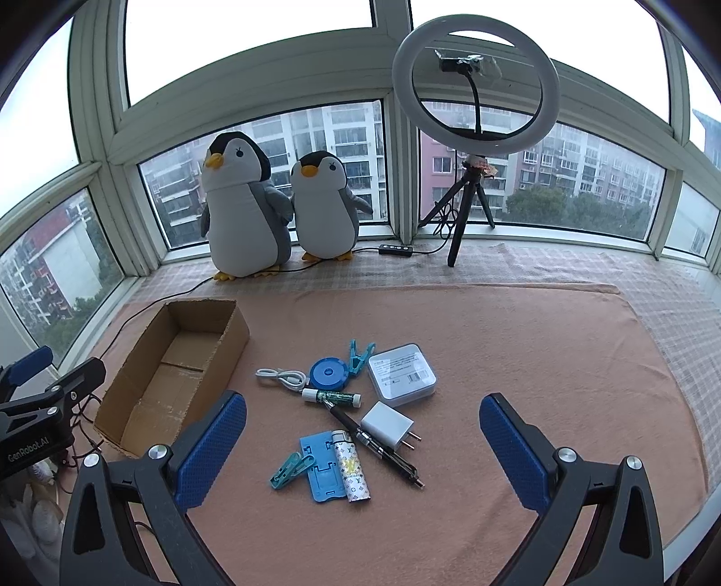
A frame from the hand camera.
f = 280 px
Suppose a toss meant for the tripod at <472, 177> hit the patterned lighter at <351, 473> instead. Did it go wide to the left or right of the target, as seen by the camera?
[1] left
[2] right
1
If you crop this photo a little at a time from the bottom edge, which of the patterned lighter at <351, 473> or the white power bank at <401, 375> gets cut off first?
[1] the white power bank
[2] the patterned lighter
2
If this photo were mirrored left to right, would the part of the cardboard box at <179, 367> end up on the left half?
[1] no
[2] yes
1
